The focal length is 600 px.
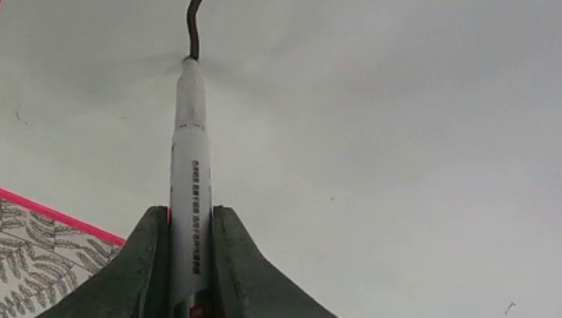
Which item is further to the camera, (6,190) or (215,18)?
(6,190)

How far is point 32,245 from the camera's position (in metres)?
0.26

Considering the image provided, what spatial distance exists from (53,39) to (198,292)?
97 millimetres

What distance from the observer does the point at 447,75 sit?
0.17 metres

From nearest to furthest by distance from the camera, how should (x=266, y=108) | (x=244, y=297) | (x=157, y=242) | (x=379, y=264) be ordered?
(x=244, y=297), (x=157, y=242), (x=266, y=108), (x=379, y=264)

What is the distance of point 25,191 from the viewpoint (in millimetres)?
231

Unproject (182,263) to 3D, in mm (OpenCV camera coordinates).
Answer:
(-21, 21, 122)

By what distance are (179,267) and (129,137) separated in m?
0.09

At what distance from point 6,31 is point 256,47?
75 mm

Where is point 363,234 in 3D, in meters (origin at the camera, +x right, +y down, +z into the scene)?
(0.030, 0.029, 0.236)

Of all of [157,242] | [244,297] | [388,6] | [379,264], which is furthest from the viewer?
[379,264]

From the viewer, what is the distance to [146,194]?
228mm

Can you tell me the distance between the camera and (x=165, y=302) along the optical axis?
4.17 inches

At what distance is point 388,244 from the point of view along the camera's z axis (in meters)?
0.24

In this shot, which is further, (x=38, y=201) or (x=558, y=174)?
(x=38, y=201)

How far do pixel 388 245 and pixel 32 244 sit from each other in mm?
154

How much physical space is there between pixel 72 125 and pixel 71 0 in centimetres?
5.2

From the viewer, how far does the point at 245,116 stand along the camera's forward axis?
0.628 ft

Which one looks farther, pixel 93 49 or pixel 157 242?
pixel 93 49

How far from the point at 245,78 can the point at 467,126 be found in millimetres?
68

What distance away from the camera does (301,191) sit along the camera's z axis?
8.62 inches

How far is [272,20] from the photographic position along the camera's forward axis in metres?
0.16

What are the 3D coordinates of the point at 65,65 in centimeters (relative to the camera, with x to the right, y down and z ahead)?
(-6.7, -2.9, 17.8)
